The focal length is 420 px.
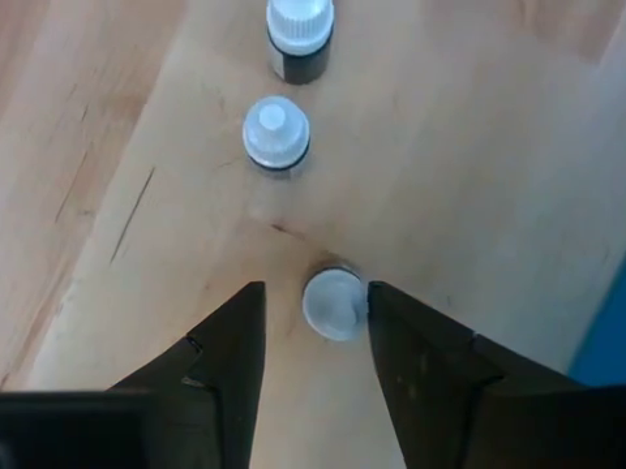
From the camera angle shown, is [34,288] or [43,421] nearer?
[43,421]

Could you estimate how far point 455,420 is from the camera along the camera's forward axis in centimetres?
6.6

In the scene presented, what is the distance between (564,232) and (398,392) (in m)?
0.094

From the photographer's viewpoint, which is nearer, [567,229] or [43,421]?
[43,421]

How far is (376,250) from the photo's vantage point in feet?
0.472

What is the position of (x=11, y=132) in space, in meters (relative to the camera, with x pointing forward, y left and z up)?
(0.138, 0.104, 0.035)

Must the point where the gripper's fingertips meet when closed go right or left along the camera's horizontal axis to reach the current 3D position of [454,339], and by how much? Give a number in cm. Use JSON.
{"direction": "right", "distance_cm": 2.1}

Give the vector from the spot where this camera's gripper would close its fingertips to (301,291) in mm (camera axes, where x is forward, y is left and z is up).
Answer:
(34, 7, -1)

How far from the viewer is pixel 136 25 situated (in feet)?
0.457

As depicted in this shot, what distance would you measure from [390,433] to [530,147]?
0.349 ft

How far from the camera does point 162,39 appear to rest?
140mm

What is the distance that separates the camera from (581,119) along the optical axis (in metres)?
0.146

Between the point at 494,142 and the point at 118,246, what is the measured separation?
131 mm

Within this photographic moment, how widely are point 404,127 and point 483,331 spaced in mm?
73

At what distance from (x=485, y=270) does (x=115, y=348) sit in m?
0.128

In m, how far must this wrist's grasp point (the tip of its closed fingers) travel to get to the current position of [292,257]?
0.036

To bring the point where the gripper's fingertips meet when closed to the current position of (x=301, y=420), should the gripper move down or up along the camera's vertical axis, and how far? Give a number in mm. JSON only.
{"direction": "down", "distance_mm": 45}

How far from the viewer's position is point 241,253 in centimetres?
14.2

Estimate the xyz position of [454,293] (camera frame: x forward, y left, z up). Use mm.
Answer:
(145, -47, -20)

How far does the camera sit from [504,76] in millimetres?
145

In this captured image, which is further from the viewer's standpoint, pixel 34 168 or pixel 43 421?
pixel 34 168

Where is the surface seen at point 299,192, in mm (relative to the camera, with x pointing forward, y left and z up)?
(143, 5, 14)

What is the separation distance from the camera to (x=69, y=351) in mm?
141

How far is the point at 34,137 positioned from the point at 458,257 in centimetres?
15.0

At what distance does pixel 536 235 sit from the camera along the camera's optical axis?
0.479 ft
